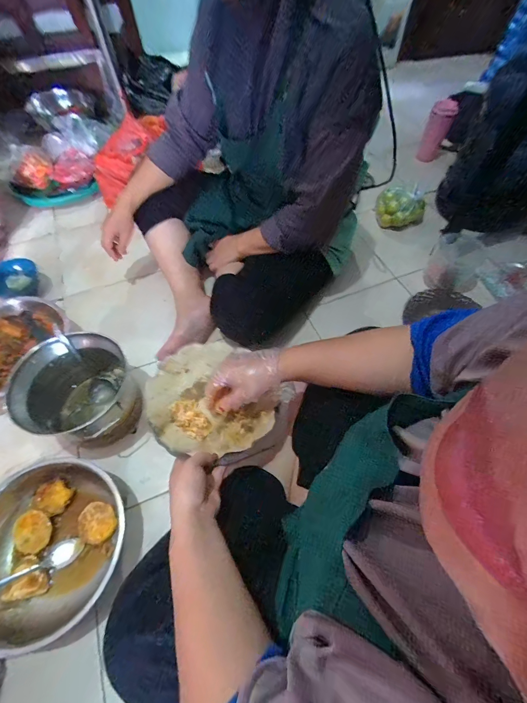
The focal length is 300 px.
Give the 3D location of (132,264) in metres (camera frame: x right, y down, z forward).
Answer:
(-0.381, -0.253, 0.885)

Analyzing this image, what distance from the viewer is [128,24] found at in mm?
1178

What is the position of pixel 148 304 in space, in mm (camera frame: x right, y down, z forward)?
(-317, -128, 837)

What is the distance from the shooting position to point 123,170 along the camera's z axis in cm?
94.4

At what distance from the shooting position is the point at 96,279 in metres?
0.878

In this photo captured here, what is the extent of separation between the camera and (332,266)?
782mm

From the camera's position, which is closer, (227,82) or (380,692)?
(380,692)

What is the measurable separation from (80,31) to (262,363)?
1478 millimetres

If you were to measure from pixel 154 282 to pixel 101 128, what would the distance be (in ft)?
2.308

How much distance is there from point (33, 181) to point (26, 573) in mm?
1149

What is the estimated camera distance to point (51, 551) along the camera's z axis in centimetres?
53.3

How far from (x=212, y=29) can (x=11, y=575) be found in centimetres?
97.8

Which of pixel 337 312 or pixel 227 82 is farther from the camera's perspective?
pixel 337 312

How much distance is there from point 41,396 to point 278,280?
576 mm

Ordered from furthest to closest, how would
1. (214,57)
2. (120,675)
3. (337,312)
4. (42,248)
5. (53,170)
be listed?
1. (53,170)
2. (42,248)
3. (337,312)
4. (214,57)
5. (120,675)

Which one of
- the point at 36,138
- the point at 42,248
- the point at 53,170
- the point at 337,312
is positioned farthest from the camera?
the point at 36,138

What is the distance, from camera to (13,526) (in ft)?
1.814

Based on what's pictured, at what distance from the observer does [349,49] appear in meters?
0.438

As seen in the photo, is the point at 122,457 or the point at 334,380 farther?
the point at 122,457

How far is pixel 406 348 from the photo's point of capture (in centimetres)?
41.0

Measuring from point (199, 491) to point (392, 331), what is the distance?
1.120 ft

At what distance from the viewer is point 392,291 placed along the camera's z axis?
2.833 ft

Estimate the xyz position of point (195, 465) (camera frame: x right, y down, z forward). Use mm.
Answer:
(-92, 154, 410)
